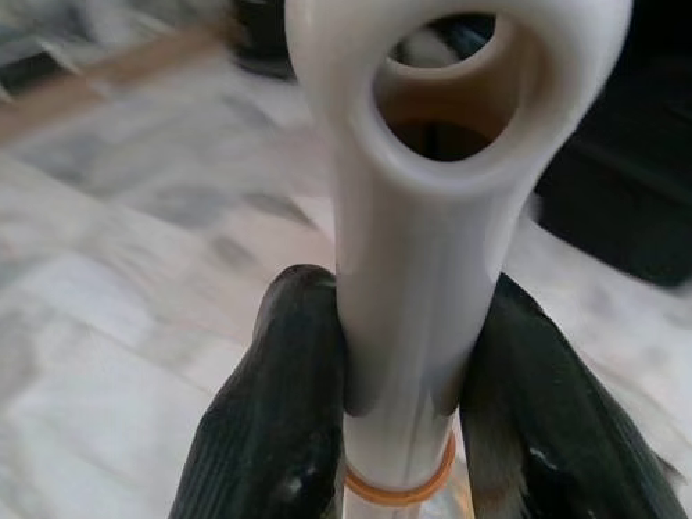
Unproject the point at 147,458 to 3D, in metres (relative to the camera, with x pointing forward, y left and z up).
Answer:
(0.901, 0.313, -0.315)

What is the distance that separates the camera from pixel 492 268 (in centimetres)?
6.9

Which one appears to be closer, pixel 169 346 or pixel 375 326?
pixel 375 326

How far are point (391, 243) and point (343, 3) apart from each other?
29 millimetres

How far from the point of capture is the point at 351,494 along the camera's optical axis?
0.367 feet

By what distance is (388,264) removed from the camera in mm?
66

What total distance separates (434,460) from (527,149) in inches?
2.53

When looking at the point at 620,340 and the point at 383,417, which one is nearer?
the point at 383,417

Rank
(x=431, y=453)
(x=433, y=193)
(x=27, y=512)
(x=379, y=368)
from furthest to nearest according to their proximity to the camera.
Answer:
(x=27, y=512)
(x=431, y=453)
(x=379, y=368)
(x=433, y=193)

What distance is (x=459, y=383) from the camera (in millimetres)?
84

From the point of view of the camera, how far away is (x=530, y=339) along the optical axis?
0.072 metres

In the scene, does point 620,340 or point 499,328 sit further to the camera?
point 620,340

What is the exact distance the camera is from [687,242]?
0.960 meters

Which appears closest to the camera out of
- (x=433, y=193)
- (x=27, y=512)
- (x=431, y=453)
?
(x=433, y=193)

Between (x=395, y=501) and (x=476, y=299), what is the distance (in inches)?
2.29

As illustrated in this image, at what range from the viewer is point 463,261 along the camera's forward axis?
66mm

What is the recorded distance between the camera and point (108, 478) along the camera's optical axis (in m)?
0.886

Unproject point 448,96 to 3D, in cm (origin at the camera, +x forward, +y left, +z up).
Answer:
(6.7, -1.2, 1.9)

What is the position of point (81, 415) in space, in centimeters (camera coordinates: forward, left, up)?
(95.5, 44.2, -26.1)

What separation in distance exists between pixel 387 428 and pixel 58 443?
3.272 ft

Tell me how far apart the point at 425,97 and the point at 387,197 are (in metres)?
0.015

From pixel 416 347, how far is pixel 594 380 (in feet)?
0.072

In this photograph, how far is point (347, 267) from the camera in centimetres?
7.1
